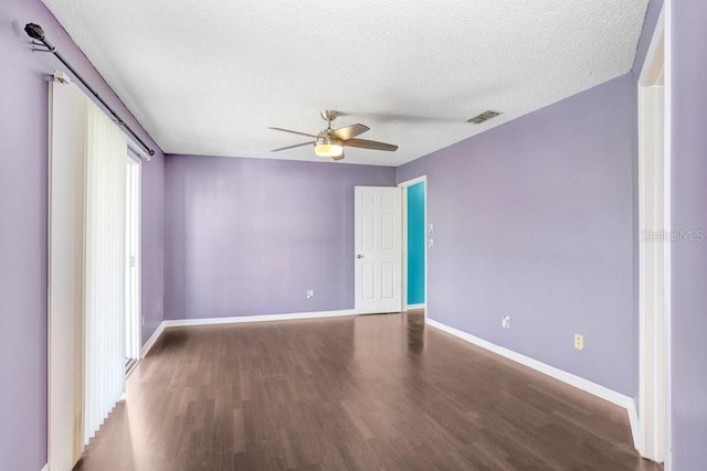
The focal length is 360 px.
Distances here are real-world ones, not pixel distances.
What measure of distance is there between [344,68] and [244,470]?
261 centimetres

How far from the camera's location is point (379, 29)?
206cm

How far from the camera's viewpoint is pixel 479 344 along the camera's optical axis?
423cm

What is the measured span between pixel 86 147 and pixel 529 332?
394cm

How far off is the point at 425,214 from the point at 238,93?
10.9 ft

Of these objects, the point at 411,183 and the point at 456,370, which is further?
the point at 411,183

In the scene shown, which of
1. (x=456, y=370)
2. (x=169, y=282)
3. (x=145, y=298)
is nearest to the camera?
(x=456, y=370)

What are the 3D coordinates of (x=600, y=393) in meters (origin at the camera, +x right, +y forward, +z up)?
(1.97, 2.84, -1.26)

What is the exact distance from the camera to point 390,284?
20.2ft

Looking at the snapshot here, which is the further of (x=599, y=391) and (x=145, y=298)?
(x=145, y=298)

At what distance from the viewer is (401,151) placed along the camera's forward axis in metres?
5.20

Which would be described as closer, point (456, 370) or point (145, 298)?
point (456, 370)

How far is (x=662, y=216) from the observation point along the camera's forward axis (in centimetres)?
202

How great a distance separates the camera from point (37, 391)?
174 cm

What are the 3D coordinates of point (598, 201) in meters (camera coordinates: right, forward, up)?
(1.97, 2.87, 0.28)

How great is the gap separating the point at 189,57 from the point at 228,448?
2.52 metres

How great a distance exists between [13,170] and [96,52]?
1192mm

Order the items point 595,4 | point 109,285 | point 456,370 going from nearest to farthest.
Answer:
1. point 595,4
2. point 109,285
3. point 456,370

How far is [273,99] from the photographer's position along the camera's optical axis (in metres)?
3.16

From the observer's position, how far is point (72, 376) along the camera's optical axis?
2.00 metres

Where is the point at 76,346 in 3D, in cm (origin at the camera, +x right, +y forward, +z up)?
(-159, 206, -64)

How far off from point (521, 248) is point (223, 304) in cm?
420

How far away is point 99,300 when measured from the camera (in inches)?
94.7
